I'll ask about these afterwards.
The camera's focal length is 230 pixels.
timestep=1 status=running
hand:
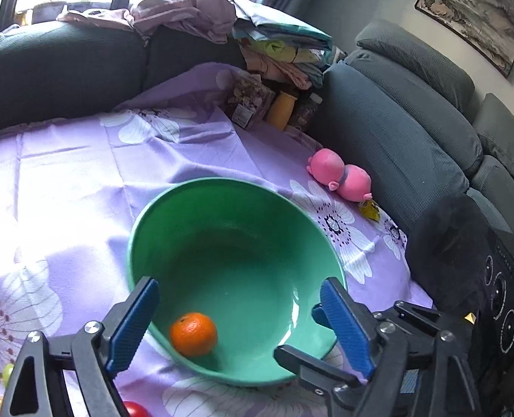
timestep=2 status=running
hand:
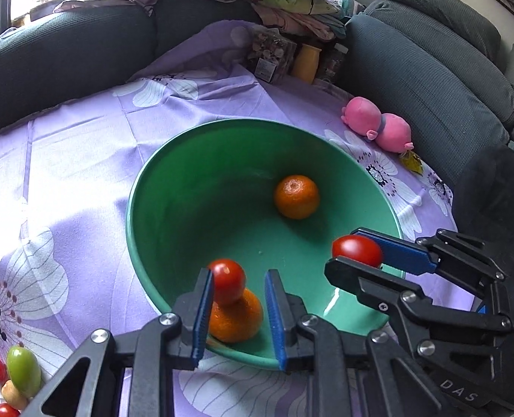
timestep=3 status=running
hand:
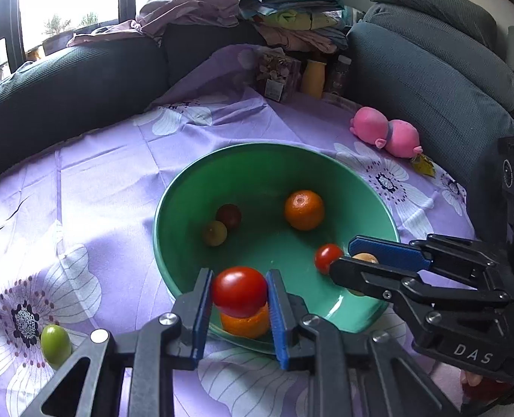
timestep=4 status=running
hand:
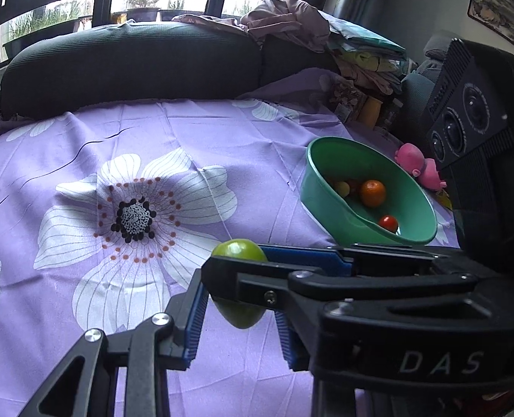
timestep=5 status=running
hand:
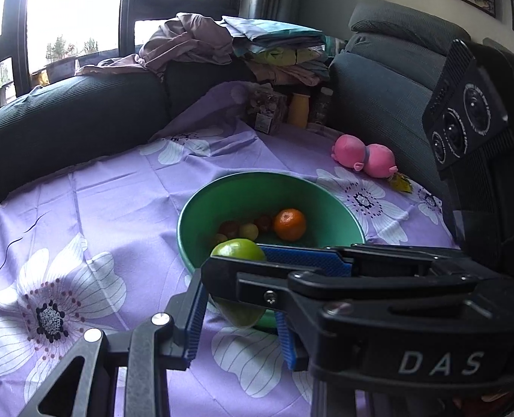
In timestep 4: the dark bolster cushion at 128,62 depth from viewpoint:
411 mm
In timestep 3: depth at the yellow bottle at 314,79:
598 mm
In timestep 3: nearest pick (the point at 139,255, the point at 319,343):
The point at 319,343
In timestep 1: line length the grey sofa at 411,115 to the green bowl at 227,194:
799 mm
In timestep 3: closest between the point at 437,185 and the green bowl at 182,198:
The green bowl at 182,198
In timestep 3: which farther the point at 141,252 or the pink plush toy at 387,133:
The pink plush toy at 387,133
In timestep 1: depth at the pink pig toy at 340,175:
534 mm
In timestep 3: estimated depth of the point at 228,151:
232 mm
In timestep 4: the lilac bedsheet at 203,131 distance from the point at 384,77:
725 mm
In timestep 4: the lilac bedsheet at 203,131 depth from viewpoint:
400 mm
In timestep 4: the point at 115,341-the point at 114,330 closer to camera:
The point at 115,341
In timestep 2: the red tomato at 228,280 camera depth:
124 mm
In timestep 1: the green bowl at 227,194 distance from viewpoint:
261 mm
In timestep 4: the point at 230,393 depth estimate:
128 mm
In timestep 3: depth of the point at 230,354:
138 mm
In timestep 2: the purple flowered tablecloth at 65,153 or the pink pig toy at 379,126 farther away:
The pink pig toy
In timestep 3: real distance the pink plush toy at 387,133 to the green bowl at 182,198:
470 mm
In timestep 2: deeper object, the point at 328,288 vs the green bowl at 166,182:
The point at 328,288
